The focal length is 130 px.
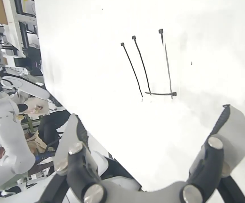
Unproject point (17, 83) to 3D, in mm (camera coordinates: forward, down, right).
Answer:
(1507, -168, -952)

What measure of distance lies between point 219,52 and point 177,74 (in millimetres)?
63

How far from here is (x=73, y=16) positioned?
0.42 m

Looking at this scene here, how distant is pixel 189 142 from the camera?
183 millimetres

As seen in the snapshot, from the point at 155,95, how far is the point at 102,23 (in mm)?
213

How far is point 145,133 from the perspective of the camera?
26.6 cm

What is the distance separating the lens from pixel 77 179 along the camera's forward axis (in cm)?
7.4

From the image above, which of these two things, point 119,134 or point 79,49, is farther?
point 79,49

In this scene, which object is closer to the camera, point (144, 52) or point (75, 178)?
point (75, 178)

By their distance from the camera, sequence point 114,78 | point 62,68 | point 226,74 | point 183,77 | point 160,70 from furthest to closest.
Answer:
point 62,68
point 114,78
point 160,70
point 183,77
point 226,74

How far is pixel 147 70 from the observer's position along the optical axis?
0.23 m

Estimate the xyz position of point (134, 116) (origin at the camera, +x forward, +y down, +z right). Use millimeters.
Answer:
(285, 33, 30)

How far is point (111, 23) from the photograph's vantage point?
0.29 metres

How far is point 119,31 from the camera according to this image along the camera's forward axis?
0.901 ft

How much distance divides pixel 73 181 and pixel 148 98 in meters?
0.19

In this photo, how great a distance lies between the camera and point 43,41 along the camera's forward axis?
0.71 meters

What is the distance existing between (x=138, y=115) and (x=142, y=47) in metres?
0.13

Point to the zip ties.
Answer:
(145, 68)
